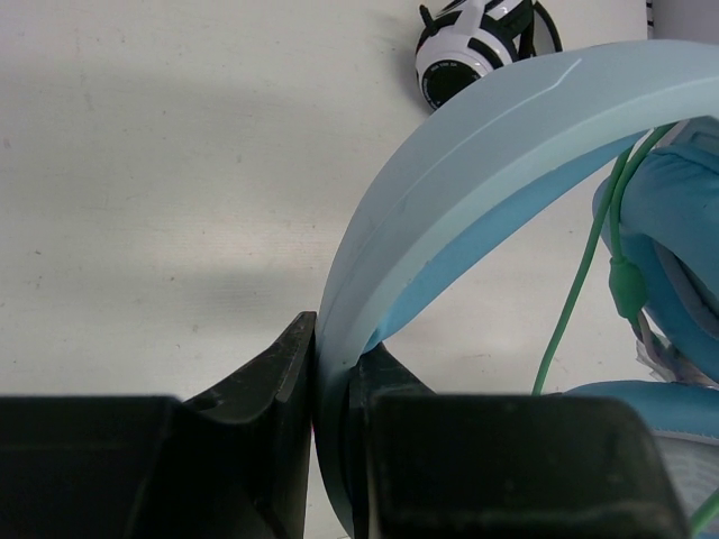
- Compute the depth of pixel [498, 128] in camera coordinates. Round it.
- Approx. 9 cm
- Find the depth of pixel [233, 305]. Round it.
- Approx. 38 cm
- Pixel [309, 256] or pixel [44, 164]: which one is farther away from the camera?
- Pixel [309, 256]
- Farther one, pixel [407, 52] or pixel [217, 96]?
- Pixel [407, 52]
- From the camera, how far is pixel [343, 56]? Round it.
- Approx. 44 cm
- Straight-line distance, pixel [407, 52] to pixel [217, 96]? Round it.
- Approx. 21 cm
- Give an estimate of the distance between pixel [343, 56] and pixel [44, 164]. Round it.
- Approx. 28 cm
